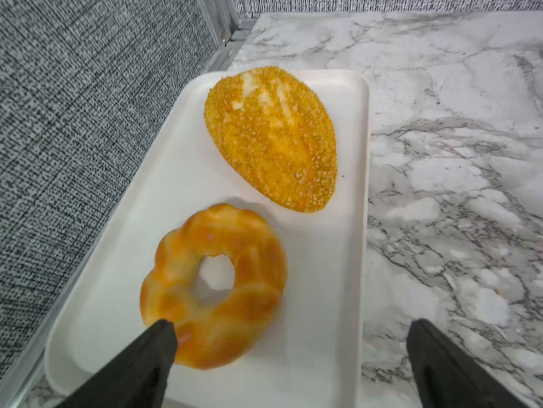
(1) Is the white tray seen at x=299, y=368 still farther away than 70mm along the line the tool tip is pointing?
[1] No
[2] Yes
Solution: [1] No
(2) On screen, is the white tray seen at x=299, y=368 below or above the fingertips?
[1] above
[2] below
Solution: [2] below
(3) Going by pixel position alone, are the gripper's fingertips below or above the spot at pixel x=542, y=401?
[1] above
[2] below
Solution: [1] above
